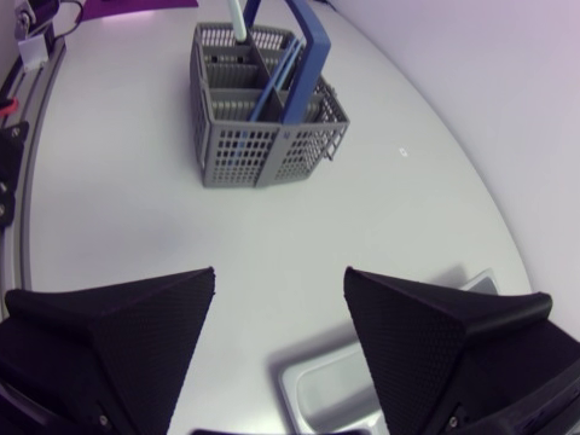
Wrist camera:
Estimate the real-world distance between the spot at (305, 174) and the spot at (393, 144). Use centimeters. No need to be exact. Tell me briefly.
distance from the spot at (305, 174) to the spot at (393, 144) is roughly 24 centimeters
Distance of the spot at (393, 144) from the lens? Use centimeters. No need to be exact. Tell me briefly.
Looking through the camera, the spot at (393, 144) is about 49 centimeters away.
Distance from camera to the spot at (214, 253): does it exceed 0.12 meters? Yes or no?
Yes.
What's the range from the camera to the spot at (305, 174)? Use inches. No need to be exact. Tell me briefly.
The distance between the lens and the spot at (305, 174) is 14 inches.
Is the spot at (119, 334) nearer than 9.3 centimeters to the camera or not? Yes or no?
Yes.
